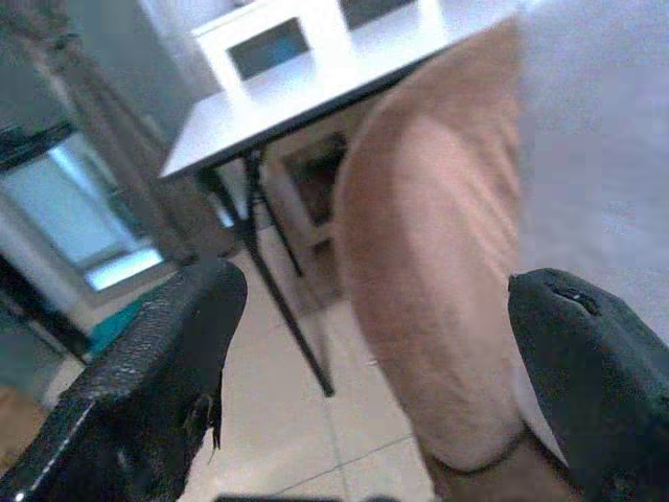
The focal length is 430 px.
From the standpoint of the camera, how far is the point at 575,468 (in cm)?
7.6

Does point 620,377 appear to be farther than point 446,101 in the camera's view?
No

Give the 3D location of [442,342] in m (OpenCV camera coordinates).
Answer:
(0.103, 0.091, 0.422)

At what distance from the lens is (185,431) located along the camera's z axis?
70 millimetres

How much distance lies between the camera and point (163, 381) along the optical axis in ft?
0.205

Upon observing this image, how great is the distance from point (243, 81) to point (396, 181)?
0.912 m

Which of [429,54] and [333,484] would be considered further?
[333,484]

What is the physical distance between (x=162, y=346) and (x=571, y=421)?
0.237 feet

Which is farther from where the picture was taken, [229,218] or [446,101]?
[229,218]

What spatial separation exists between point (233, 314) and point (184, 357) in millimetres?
26

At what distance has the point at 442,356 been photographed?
0.419m

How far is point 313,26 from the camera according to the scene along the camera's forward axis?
4.038 feet

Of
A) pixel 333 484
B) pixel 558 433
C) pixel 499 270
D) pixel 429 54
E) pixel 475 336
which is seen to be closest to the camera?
pixel 558 433

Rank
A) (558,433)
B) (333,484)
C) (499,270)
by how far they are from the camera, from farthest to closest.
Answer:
(333,484) > (499,270) > (558,433)

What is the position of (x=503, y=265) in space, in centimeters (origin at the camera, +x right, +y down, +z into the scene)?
(21.6, 1.9, 55.8)

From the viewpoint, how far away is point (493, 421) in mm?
443

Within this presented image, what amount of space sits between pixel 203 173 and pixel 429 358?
1.755ft

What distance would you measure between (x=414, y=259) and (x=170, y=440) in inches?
15.70

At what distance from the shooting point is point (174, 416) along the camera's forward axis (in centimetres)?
6.6

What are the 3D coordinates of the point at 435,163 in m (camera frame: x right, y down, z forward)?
(0.122, -0.110, 0.536)

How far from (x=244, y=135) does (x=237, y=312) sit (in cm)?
67.9

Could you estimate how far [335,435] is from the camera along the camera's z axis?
3.328 ft

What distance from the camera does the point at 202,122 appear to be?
3.073ft
